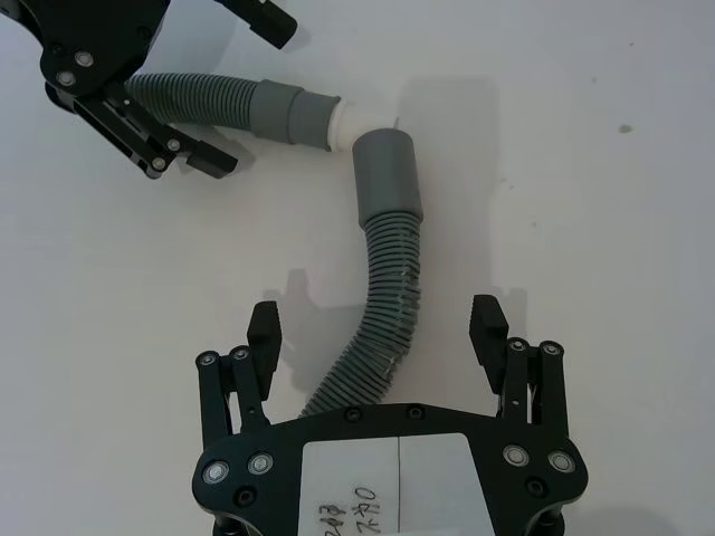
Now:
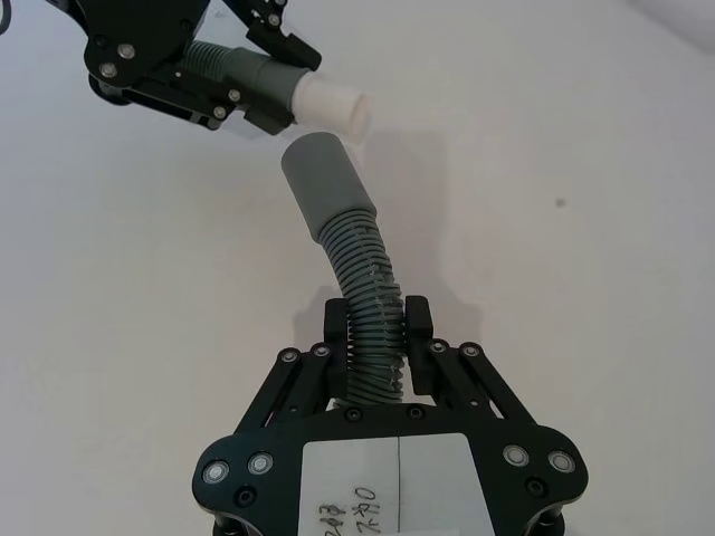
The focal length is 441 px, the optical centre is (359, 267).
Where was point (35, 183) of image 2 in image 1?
[21, 157]
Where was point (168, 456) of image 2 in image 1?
[170, 434]
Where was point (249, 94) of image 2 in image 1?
moved
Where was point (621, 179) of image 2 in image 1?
[666, 106]
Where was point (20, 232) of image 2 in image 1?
[11, 209]
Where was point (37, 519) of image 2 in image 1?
[47, 499]
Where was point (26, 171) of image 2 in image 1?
[12, 144]
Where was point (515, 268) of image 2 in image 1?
[540, 217]
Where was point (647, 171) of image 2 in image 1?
[699, 94]
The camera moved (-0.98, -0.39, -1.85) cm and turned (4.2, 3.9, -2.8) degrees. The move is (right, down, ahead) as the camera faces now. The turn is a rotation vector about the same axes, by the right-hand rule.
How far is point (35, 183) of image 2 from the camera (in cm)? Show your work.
Same point in image 1: (21, 157)
Lens distortion: small
Corrected for the turn = (21, 157) rotated by (-4.2, -3.9, 2.8) degrees = (-17, 168)
Parallax in x = -17 − 35 = -52 px
Pixels from centre = -17 − 359 = -376 px
Depth = (focal length × move right − pixels from centre × move ahead) / parallax = (441 × (-0.98) − (-376) × (-1.85)) / (-52) = (-432.18 − 695.6) / (-52) = -1127.78 / (-52) = 21.7 cm
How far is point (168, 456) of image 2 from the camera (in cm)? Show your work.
Same point in image 1: (170, 434)
Lens distortion: small
Corrected for the turn = (170, 434) rotated by (-4.2, -3.9, 2.8) degrees = (117, 468)
Parallax in x = 117 − 168 = -51 px
Pixels from centre = 117 − 359 = -242 px
Depth = (focal length × move right − pixels from centre × move ahead) / parallax = (441 × (-0.98) − (-242) × (-1.85)) / (-51) = (-432.18 − 447.7) / (-51) = -879.88 / (-51) = 17.3 cm
